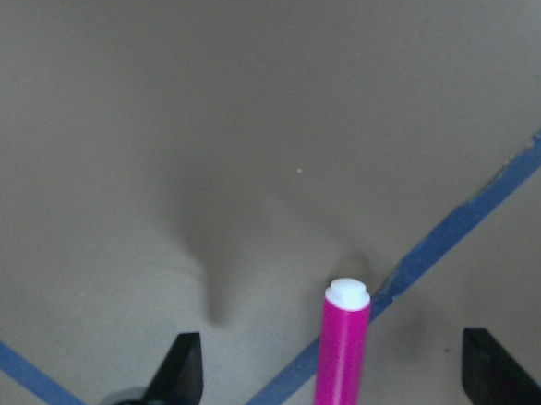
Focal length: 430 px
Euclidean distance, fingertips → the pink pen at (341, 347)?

0.7 in.

